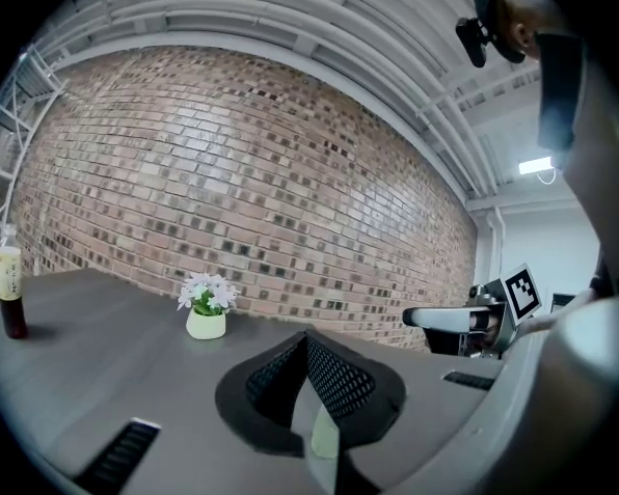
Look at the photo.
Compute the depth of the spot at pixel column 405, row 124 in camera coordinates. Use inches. From the lens, the spot at pixel column 405, row 124 is about 45.6 inches away.
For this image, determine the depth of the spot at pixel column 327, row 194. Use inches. From the lens, the spot at pixel column 327, row 194 is about 32.8 inches away.
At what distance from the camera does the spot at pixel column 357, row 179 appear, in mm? The spot at pixel column 357, row 179 lies at roughly 913 millimetres from the camera.
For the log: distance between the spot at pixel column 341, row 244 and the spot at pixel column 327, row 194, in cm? The vector from the spot at pixel column 341, row 244 to the spot at pixel column 327, row 194 has a length of 28.6 centimetres.
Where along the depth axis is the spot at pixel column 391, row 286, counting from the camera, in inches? The spot at pixel column 391, row 286 has a depth from the camera of 40.3 inches.
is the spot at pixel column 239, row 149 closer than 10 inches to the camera no
